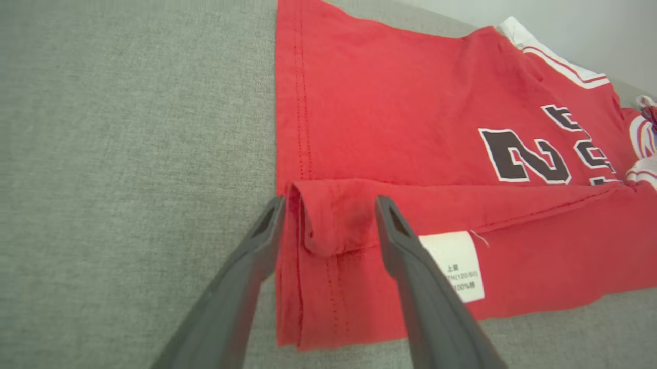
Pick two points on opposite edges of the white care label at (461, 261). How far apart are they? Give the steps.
Real size: about 3.2 cm
Endpoints: (441, 233), (484, 293)
Size in pixels = sqrt((484 - 441)^2 + (293 - 233)^2) = 74 px
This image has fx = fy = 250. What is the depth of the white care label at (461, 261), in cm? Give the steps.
Depth = focal length * real size / size in pixels = 250 * 3.2 / 74 = 10.8 cm
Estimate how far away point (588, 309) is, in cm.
14.0
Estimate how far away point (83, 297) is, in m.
0.087
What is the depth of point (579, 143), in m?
0.184
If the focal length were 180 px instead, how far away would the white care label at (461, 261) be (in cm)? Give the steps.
Depth = focal length * real size / size in pixels = 180 * 3.2 / 74 = 7.8 cm
